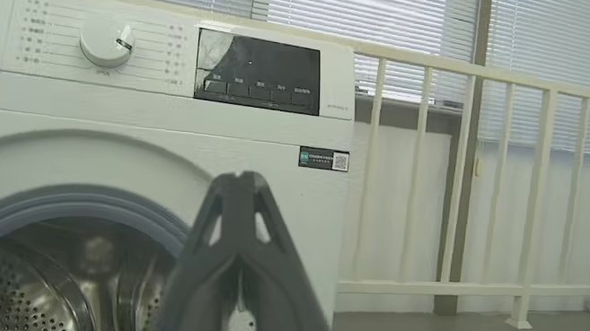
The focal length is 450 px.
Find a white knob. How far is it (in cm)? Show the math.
Position in the image: (105, 34)
Opposite edges: (80, 34), (131, 49)
Span in the image = √((131 - 80)² + (49 - 34)²) = 53 px
Physical span ≈ 5.0 cm
Depth = focal length × physical span / span in the image = 450 × 5.0 / 53 = 42.5 cm
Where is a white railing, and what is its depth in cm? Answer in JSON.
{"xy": [356, 283], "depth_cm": 134.4}
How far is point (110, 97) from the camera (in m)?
0.45
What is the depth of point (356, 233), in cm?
143.2
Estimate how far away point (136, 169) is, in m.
0.45
